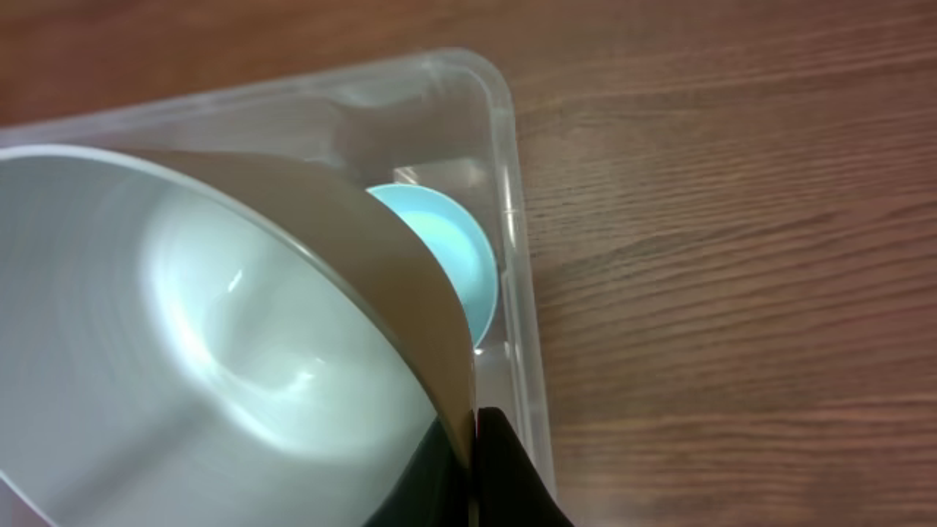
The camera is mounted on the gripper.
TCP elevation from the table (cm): 23.5
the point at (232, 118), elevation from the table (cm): 12.4
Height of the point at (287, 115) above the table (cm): 12.1
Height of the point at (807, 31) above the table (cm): 0.0
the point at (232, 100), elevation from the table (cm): 13.3
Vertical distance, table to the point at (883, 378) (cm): 0.0
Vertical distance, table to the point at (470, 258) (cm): 4.5
